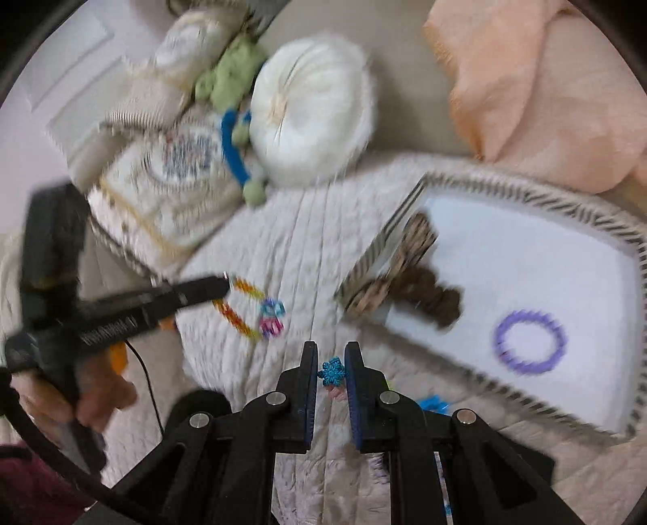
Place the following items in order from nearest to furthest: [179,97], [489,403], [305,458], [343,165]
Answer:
1. [489,403]
2. [305,458]
3. [343,165]
4. [179,97]

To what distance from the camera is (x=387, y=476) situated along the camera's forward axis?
0.151 metres

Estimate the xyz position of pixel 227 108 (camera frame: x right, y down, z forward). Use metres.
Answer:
(-0.295, -0.538, 0.570)

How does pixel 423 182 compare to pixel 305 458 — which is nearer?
pixel 305 458

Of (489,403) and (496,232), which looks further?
(496,232)

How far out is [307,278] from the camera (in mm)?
336

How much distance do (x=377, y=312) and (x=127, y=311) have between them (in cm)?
21.7

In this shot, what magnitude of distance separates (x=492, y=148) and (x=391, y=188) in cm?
19.4

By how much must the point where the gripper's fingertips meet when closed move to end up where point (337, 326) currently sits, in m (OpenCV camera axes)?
(0.012, 0.007, 0.136)

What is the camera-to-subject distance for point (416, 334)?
21.8cm

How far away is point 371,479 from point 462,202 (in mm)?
331

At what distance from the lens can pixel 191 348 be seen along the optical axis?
384 millimetres

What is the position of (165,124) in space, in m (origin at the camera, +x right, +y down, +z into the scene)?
(-0.485, -0.492, 0.522)

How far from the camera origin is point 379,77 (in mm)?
363

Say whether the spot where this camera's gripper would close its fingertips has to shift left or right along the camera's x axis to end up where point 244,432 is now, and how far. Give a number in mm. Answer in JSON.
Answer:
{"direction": "left", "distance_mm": 23}

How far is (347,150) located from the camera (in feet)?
1.338

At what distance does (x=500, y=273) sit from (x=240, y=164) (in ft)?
2.117

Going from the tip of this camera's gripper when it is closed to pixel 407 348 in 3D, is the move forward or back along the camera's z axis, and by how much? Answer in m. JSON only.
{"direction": "forward", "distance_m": 0.082}

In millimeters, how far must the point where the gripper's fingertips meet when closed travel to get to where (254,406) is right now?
65

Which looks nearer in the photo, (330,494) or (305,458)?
(330,494)

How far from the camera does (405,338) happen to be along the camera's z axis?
18.5 cm

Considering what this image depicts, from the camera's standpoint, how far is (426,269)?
0.231 meters

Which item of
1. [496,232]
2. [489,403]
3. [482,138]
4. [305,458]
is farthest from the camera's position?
[482,138]

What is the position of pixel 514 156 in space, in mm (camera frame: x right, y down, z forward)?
(292, -201, 264)

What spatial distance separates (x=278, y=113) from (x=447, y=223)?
1.410 ft

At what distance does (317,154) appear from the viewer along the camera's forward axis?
0.431 metres

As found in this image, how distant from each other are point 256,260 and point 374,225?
208 millimetres
